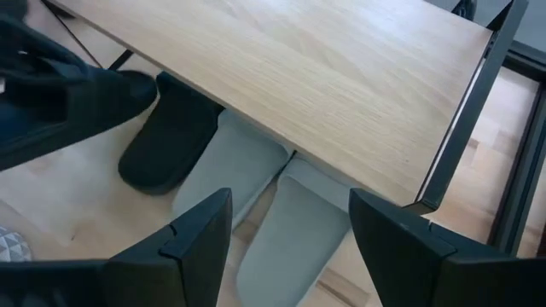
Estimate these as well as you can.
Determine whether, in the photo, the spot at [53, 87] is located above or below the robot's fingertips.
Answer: In the photo, the spot at [53, 87] is above the robot's fingertips.
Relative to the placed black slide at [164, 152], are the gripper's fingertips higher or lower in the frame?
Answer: The gripper's fingertips are lower in the frame.
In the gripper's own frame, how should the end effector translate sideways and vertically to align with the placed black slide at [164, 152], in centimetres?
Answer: Move the gripper 14.6 centimetres left and 6.5 centimetres down.
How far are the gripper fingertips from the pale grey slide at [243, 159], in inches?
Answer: I'd put it at 8.8 inches.
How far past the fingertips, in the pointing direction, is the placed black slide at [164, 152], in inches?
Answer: 9.0 inches more.
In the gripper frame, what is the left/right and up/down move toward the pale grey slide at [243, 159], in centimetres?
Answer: The in-plane displacement from the gripper axis to the pale grey slide at [243, 159] amounts to 4.5 centimetres left and 6.6 centimetres down.
